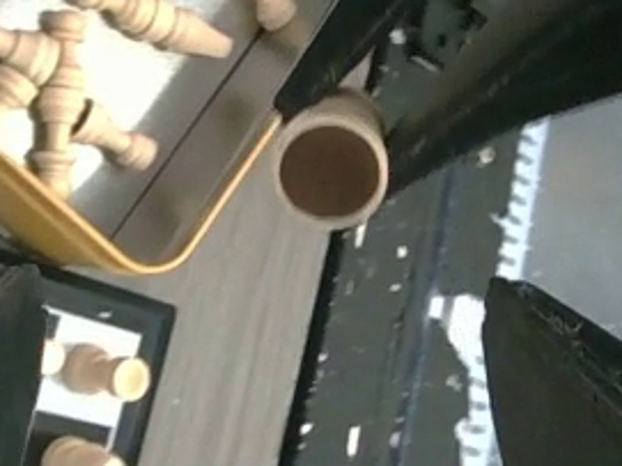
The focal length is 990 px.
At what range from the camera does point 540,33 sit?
14.4 centimetres

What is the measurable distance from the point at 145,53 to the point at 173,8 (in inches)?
0.88

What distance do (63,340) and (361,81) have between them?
19.8 cm

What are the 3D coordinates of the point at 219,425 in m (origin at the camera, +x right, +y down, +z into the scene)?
(-0.037, 0.076, 0.401)

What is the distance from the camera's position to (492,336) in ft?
0.487

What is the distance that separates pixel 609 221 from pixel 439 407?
177 mm

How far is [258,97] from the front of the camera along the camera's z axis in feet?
1.264

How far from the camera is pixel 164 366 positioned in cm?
38.3

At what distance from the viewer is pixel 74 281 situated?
0.338 m

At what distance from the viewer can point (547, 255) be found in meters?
0.546

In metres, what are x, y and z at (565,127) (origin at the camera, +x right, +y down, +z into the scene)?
(0.142, -0.060, 0.556)

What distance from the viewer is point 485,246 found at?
50.9 cm

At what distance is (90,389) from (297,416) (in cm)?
12.3

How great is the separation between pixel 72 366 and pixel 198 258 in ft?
0.256

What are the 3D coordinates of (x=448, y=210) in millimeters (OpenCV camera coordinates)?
(67, -12, 491)

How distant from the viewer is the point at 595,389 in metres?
0.100

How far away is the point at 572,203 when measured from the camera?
56.1 centimetres
